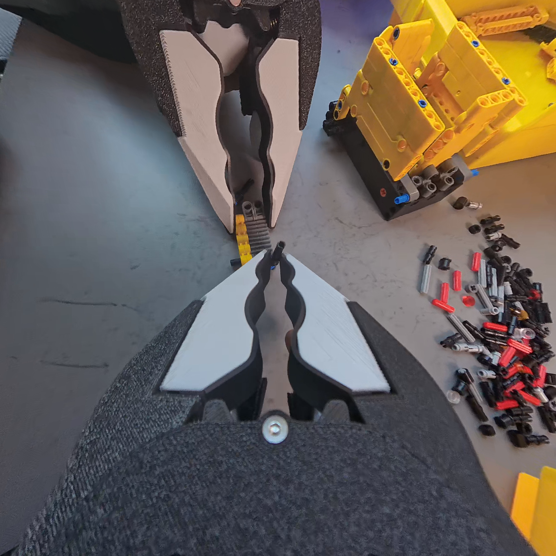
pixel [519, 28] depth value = 256 mm
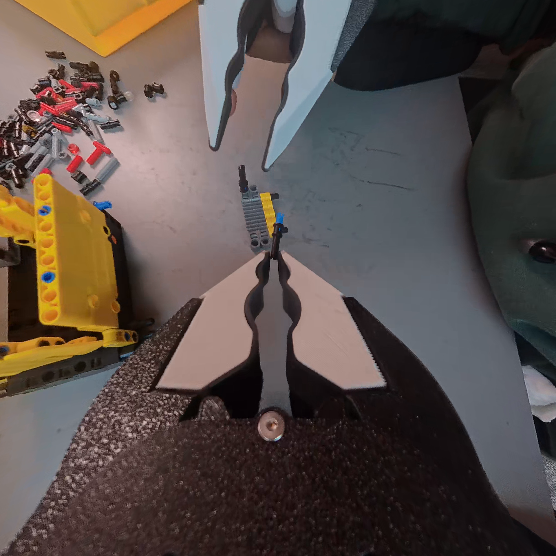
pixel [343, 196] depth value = 203 mm
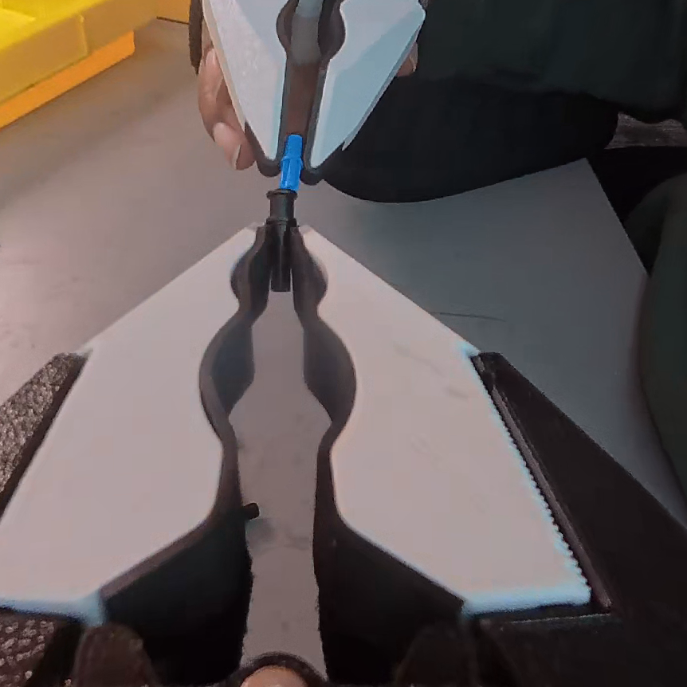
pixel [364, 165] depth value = 319 mm
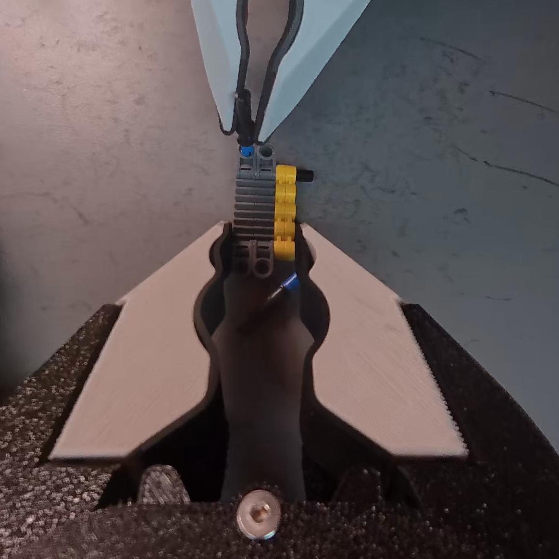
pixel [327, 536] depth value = 51 mm
